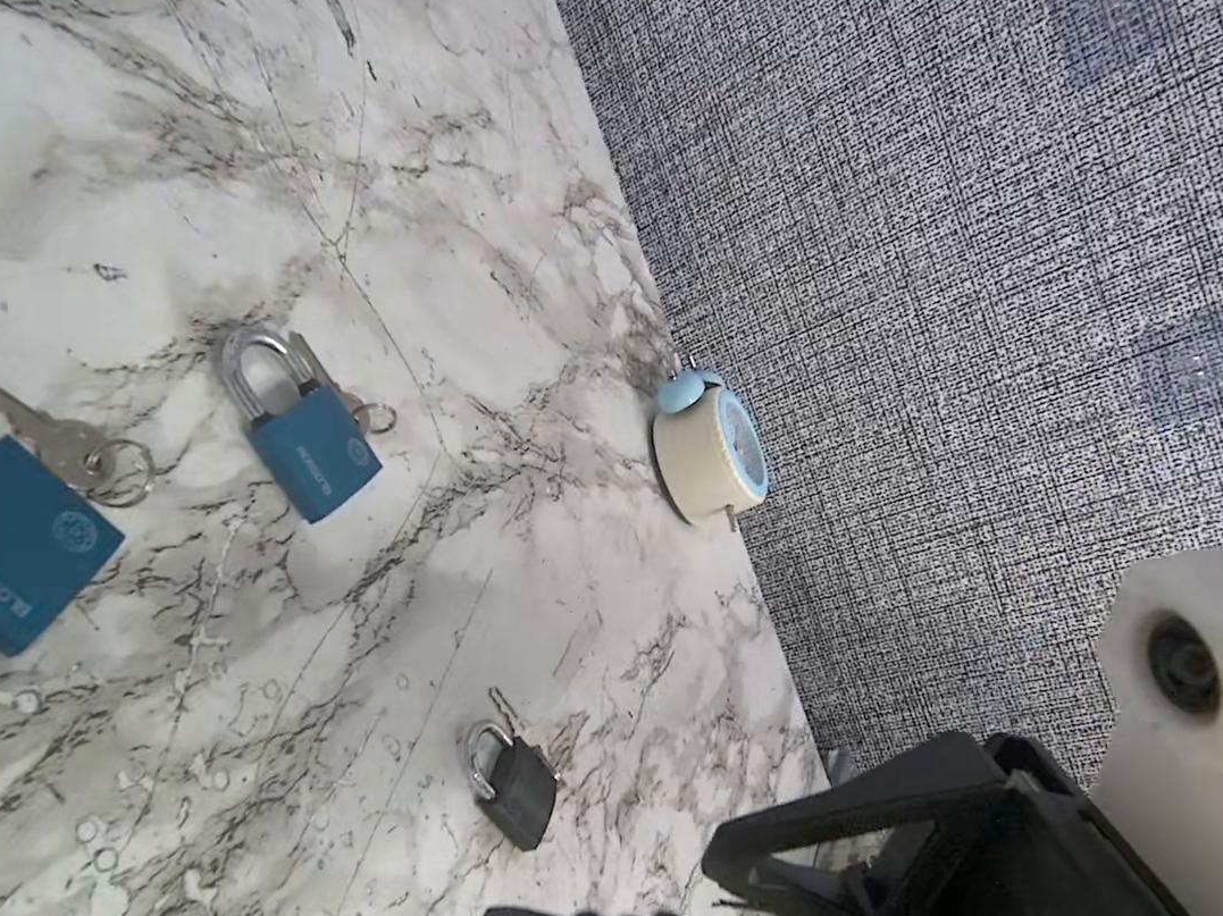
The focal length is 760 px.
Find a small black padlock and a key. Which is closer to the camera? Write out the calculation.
Small black padlock: pixel (512, 776), depth ≈ 30.0 cm
Key: pixel (74, 451), depth ≈ 20.4 cm
Depths: 20.4 < 30.0
Closer to the camera: key
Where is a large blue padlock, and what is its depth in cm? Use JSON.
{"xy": [6, 540], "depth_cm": 17.4}
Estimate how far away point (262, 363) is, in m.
0.266
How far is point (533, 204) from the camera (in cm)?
47.7
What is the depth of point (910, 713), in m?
0.682
